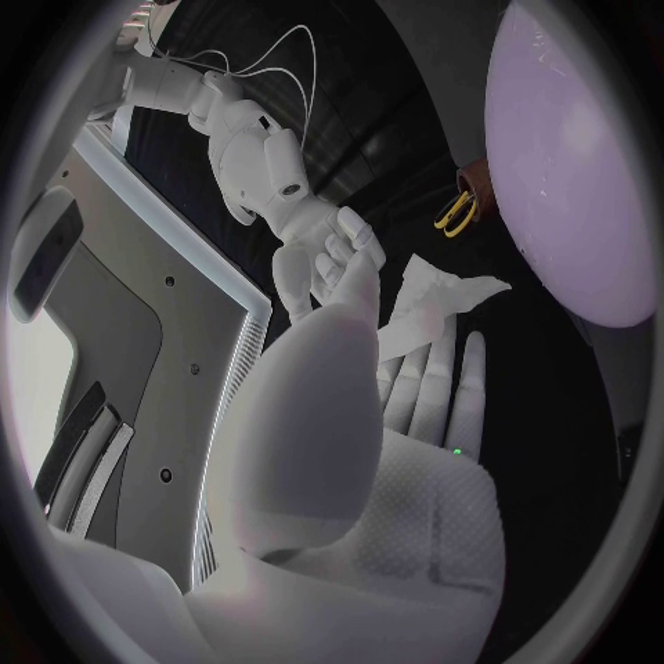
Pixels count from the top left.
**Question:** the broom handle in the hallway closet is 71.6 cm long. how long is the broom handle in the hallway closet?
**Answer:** the broom handle is 71.6 cm long.

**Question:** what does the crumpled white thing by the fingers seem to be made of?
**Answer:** it looks like thin paper or tissue.

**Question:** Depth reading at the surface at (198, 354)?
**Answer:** 1.105 meters

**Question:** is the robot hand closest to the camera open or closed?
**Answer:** mostly open

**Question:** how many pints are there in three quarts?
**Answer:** there are 6 pints in three quarts.

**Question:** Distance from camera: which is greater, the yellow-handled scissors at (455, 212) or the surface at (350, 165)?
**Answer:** The surface at (350, 165)

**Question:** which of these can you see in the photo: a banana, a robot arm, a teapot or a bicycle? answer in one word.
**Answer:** arm

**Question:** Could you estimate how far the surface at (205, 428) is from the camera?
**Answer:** 1.027 meters

